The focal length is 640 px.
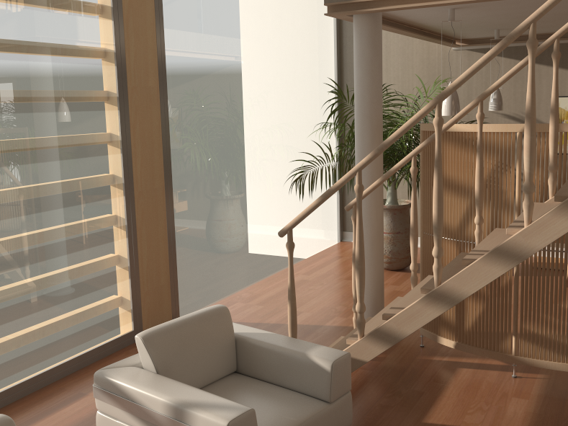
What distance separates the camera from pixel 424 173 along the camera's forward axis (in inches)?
177

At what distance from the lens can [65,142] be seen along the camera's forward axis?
4299mm

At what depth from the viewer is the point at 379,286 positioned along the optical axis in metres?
4.69

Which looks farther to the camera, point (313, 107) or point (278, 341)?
point (313, 107)

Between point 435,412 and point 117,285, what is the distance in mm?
2461

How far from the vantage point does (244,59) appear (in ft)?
20.2

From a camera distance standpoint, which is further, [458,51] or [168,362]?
[458,51]

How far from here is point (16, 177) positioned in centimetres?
398

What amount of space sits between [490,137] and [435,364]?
1.59 m

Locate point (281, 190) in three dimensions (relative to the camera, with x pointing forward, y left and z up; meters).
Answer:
(6.95, 0.02, 0.24)

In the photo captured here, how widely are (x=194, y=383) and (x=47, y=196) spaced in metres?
1.77

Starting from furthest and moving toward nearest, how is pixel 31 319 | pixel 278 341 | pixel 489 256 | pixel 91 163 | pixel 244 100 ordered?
pixel 244 100, pixel 91 163, pixel 31 319, pixel 278 341, pixel 489 256

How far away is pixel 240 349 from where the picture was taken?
3432 mm

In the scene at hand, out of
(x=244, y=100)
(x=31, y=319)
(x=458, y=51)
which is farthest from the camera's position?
(x=458, y=51)

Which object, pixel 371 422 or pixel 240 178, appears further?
pixel 240 178

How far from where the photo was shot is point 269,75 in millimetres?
6584

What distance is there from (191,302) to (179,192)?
993 millimetres

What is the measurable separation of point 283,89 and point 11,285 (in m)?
3.76

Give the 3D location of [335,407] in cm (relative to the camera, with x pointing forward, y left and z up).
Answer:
(311, -25, -94)

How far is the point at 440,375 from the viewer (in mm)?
4226

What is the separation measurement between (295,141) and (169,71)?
2.26 metres

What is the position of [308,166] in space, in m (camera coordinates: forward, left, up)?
(6.80, -0.26, 0.50)

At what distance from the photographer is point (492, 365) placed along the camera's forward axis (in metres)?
4.37
